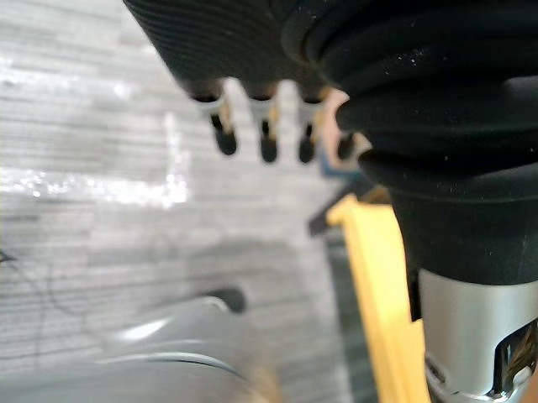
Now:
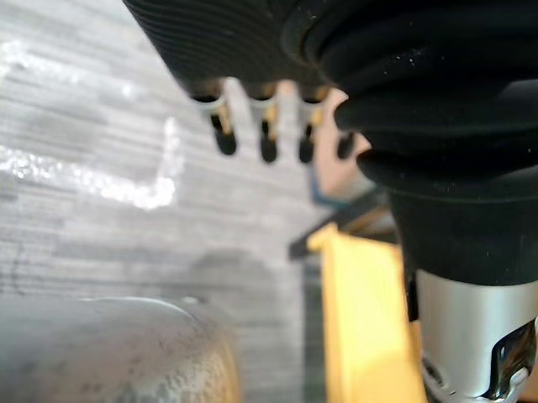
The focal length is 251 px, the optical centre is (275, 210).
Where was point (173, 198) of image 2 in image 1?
[188, 194]
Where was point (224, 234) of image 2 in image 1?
[243, 221]
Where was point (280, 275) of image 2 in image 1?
[303, 252]
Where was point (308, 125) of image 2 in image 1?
on the gripper
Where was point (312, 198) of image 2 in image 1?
[323, 173]
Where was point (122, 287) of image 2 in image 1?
[158, 286]
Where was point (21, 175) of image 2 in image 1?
[37, 194]
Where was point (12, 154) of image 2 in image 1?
[23, 175]
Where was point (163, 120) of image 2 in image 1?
[162, 116]
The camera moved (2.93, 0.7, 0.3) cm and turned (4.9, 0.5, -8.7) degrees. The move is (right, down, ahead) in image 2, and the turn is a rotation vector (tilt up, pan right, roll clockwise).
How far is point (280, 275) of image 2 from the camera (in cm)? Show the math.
Same point in image 1: (303, 252)
Lens distortion: small
Corrected for the turn = (303, 252) rotated by (-4.9, -0.5, 8.7) degrees = (293, 278)
Parallax in x = 293 - 280 = 13 px
Pixels from centre = 293 - 275 = 18 px
Depth = (focal length * move right - pixels from centre * move ahead) / parallax = (251 * 2.93 - 18 * 0.3) / 13 = (735.43 - 5.4) / 13 = 730.03 / 13 = 56.2 cm
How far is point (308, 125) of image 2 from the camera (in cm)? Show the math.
Same point in image 1: it moves with the camera, so can't triangulate
Estimated depth ≈ 14.6 cm
